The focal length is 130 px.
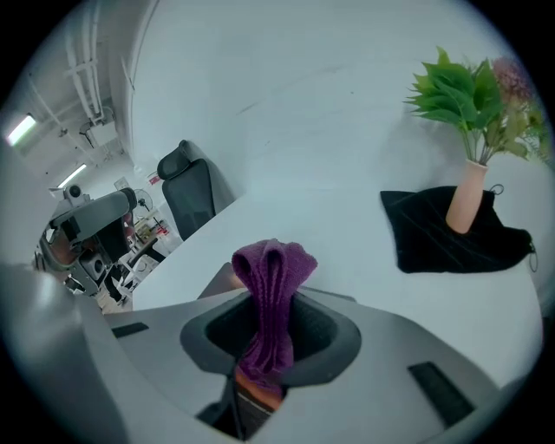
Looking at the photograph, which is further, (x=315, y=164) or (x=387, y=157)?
(x=315, y=164)

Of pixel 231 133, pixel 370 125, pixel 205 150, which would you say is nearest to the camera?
pixel 370 125

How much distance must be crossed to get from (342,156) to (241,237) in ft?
1.10

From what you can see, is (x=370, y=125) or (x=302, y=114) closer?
(x=370, y=125)

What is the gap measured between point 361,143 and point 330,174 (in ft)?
0.39

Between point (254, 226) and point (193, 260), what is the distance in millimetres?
186

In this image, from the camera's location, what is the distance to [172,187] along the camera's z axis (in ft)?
2.45

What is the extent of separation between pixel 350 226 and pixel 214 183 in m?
0.73

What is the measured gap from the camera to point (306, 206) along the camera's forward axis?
344 millimetres

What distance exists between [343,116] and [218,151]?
1.700ft

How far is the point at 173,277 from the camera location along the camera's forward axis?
10.71 inches

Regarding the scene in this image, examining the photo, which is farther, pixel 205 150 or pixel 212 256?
pixel 205 150

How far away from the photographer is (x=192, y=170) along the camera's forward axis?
63.5cm

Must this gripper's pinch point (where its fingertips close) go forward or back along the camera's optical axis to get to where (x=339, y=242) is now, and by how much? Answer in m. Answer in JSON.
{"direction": "forward", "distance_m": 0.112}

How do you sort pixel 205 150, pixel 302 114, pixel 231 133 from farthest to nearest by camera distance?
pixel 205 150 → pixel 231 133 → pixel 302 114

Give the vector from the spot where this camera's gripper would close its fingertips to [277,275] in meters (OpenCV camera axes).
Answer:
(0.008, -0.016, -0.017)

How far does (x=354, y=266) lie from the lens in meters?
0.17

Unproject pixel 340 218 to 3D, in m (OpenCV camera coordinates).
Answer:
(0.140, -0.010, 0.268)

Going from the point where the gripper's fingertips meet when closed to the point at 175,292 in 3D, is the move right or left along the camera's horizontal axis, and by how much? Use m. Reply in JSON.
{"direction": "left", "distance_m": 0.215}

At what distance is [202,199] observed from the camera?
688mm

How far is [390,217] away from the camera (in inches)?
8.12

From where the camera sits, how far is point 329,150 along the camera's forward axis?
307 mm

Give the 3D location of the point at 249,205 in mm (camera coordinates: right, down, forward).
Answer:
(-99, -65, 476)

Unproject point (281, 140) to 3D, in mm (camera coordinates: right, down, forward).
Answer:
(16, -249, 360)

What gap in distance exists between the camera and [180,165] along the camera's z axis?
2.100 feet

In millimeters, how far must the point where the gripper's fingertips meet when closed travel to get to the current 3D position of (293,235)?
172

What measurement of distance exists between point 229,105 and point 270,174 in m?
0.30
